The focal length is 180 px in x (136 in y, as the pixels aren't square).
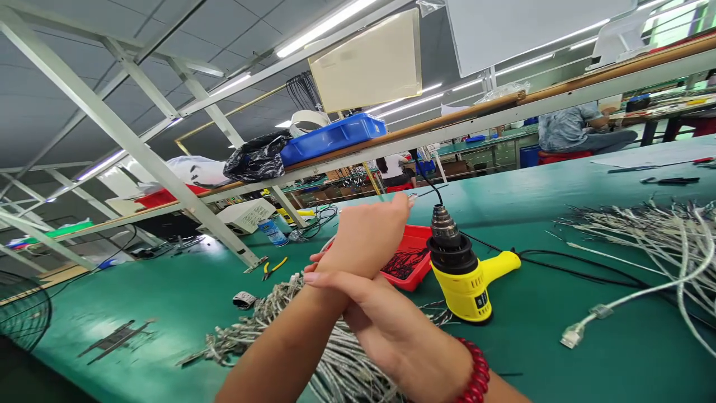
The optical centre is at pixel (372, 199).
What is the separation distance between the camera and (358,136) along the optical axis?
373mm

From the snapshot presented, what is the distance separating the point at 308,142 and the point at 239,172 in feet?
0.661

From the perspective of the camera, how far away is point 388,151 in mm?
382

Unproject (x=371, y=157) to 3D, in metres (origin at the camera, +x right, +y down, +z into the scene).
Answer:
(-0.002, -0.128, 0.399)

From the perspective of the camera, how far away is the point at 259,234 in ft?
4.788

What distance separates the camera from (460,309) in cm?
30.6

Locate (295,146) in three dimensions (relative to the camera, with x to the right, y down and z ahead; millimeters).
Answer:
(-179, -164, 411)

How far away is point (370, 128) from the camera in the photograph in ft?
1.253

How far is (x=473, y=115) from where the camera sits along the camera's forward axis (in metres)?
0.317

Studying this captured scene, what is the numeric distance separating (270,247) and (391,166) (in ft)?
6.710

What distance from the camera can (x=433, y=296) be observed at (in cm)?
41.0

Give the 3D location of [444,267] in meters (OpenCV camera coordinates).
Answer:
(0.109, 0.135, 0.262)

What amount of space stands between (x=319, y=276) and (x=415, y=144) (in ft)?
1.142

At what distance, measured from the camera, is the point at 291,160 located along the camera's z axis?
1.446 ft

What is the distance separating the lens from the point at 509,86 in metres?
0.430
